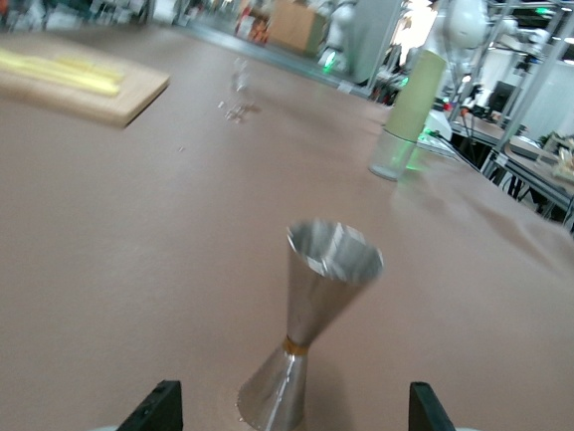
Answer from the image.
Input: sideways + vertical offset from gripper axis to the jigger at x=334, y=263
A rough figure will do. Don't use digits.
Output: Right: two centimetres, then up: five centimetres
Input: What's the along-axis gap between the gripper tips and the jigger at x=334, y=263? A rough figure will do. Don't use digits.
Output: Three centimetres
